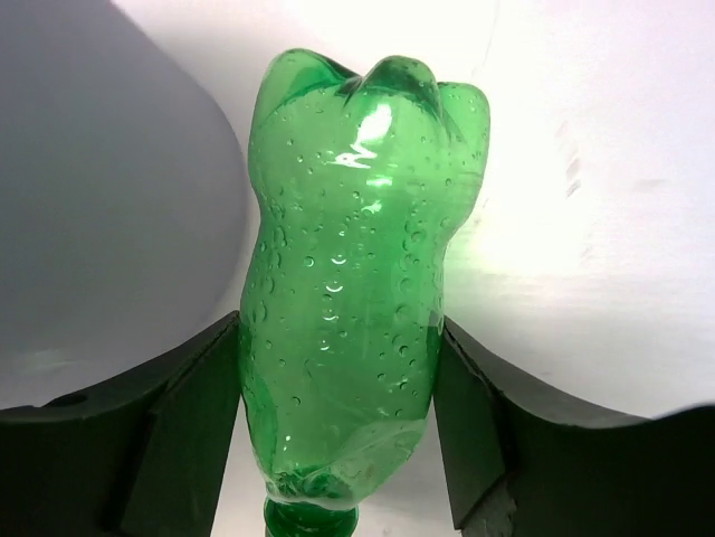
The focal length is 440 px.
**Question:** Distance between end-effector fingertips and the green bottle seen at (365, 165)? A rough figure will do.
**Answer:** Something like 6 centimeters.

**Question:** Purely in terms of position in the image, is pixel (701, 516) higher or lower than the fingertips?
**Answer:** In the image, pixel (701, 516) appears lower than the fingertips.

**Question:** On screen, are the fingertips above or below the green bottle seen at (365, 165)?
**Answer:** The fingertips appear below the green bottle seen at (365, 165) in the frame.

